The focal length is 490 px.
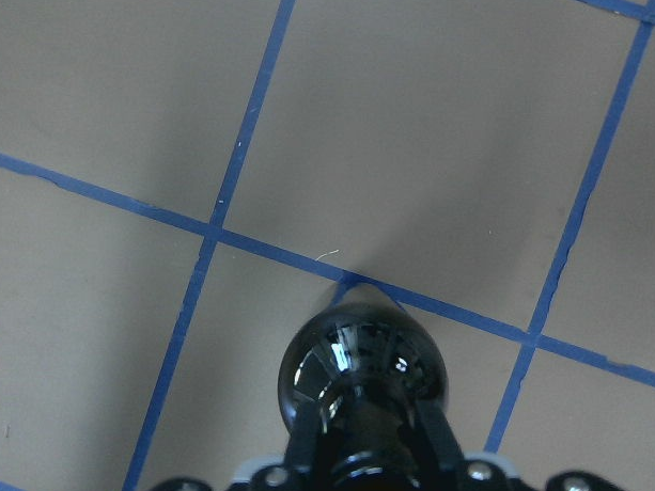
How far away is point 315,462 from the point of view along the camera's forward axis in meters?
0.118

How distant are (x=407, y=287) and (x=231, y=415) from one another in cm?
16.2

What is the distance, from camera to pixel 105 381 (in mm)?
373

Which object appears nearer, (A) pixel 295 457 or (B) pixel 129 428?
(A) pixel 295 457

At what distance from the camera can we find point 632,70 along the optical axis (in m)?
0.339

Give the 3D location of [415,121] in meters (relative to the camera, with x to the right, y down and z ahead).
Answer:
(0.062, -0.089, 0.351)

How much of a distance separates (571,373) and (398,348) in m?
0.212

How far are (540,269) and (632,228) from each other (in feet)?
0.227

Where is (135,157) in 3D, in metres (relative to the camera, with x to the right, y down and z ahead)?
(-0.142, -0.065, 0.365)

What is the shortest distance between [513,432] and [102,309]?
31.6 centimetres

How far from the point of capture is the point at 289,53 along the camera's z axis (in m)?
0.355

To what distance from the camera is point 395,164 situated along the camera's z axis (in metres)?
0.353

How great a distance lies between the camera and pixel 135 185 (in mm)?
366

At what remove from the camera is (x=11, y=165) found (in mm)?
372

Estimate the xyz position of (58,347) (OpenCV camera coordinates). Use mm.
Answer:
(-204, 77, 375)

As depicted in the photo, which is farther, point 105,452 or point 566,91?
point 105,452

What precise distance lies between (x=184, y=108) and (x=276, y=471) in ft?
1.001

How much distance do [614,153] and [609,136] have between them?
0.013 metres

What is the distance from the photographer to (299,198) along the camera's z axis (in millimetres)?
358

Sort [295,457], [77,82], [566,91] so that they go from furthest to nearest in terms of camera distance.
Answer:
[77,82], [566,91], [295,457]

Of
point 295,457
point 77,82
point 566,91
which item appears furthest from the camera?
point 77,82

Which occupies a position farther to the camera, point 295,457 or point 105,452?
point 105,452

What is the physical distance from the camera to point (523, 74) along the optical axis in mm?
344
